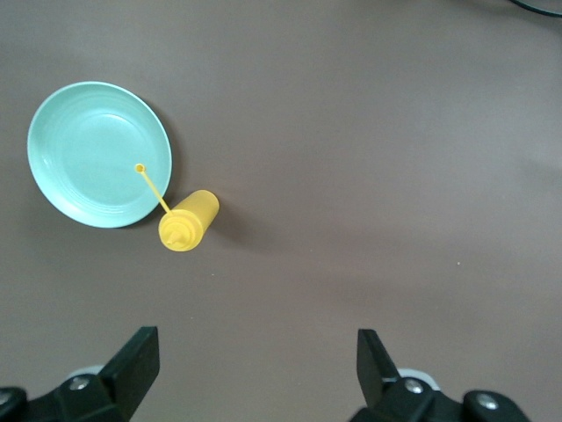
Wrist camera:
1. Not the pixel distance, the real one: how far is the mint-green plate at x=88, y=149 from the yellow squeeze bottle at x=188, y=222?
roughly 24.0 centimetres
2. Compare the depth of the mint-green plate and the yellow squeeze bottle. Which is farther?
The mint-green plate, by depth.
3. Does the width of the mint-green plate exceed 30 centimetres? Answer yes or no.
No.
